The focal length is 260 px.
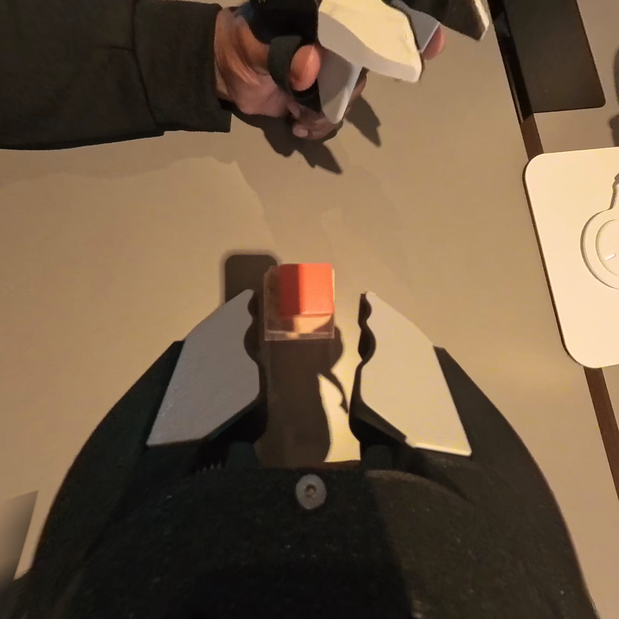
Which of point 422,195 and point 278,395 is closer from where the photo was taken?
point 278,395

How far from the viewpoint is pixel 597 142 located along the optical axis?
289 mm

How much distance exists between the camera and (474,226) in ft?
0.868

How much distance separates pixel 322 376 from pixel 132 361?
16.3cm

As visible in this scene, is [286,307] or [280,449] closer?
[286,307]

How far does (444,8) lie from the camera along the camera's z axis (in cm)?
13.8

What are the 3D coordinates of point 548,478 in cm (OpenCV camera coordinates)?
(22.5, 15.9, 24.4)

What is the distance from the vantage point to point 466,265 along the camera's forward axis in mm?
259

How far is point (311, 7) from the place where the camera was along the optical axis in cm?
12.5

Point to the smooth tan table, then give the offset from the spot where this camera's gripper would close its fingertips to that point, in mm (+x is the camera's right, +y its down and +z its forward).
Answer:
(134, 251), offset (-155, -41, 87)

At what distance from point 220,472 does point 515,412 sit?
29.8 centimetres

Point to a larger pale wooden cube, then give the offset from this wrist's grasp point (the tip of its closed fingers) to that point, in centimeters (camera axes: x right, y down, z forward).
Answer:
(299, 326), offset (-0.5, 2.0, 0.3)

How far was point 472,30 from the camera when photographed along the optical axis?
136 mm

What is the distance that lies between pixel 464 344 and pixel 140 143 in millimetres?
358

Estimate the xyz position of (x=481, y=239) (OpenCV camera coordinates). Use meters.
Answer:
(0.174, -0.071, 0.264)

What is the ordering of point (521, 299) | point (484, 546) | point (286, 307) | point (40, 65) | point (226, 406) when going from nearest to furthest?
1. point (484, 546)
2. point (226, 406)
3. point (286, 307)
4. point (40, 65)
5. point (521, 299)

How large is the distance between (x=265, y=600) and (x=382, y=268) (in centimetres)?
24.1

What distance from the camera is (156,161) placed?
0.240 metres

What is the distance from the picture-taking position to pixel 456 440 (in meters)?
0.061

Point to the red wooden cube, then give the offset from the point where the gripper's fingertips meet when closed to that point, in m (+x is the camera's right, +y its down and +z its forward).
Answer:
[306, 288], offset (-0.001, 0.001, -0.019)
